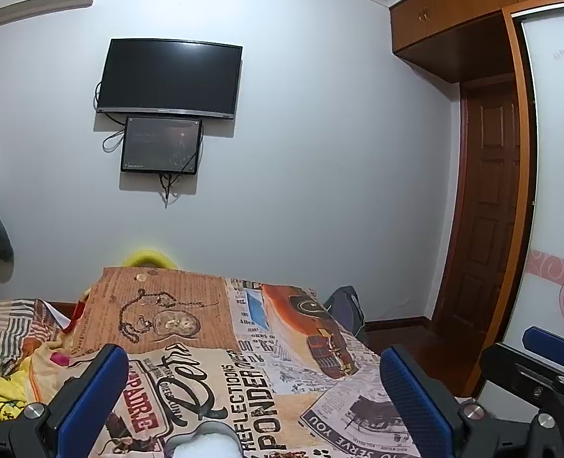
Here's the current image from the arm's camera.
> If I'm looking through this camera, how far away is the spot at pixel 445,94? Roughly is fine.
Approx. 2.1 m.
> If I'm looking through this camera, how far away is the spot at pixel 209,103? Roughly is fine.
Approx. 1.4 m.
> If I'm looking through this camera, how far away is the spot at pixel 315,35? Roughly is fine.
Approx. 1.6 m.
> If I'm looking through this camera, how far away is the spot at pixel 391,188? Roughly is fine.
Approx. 2.0 m.
